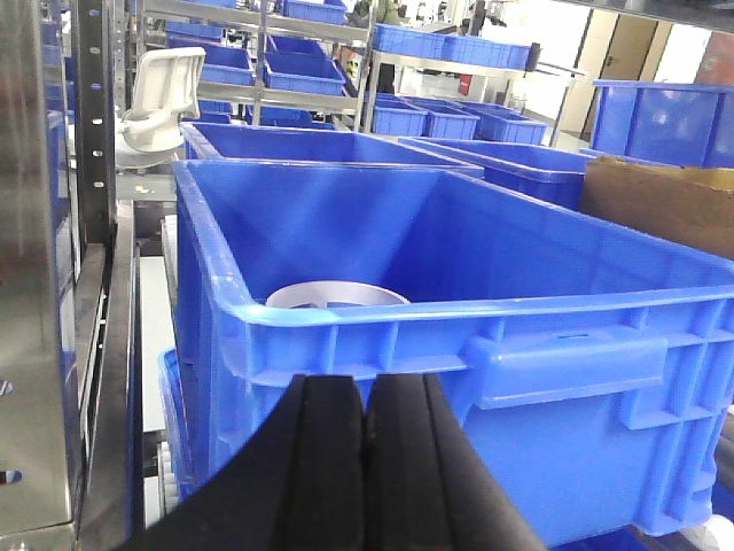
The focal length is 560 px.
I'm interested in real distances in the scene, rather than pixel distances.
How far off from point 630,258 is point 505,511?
0.40 metres

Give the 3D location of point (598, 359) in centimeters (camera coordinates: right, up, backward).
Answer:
(11.6, -5.3, -27.4)

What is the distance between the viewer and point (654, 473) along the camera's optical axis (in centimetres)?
33.0

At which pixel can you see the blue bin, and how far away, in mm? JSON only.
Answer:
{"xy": [482, 333], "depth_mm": 263}

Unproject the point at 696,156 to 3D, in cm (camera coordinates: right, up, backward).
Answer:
(68.9, 18.6, -115.7)

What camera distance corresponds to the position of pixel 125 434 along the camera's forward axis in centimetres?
39.1

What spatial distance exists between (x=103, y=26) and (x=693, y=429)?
81.1cm

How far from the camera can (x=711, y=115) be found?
1.13 m

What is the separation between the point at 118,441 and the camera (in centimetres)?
37.9

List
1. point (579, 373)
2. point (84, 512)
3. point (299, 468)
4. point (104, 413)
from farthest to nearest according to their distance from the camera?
1. point (104, 413)
2. point (84, 512)
3. point (579, 373)
4. point (299, 468)

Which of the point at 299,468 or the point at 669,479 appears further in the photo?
the point at 669,479

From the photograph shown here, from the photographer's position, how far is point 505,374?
0.833ft

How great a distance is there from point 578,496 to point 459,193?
0.38 meters

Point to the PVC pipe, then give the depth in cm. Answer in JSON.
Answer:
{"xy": [336, 295], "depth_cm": 65.5}

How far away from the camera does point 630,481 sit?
32.8 cm

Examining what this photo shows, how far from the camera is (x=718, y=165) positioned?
112.1cm

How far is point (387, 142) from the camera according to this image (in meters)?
0.98

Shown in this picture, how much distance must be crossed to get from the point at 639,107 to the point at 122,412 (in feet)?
4.02

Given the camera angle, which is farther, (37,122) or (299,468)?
(37,122)
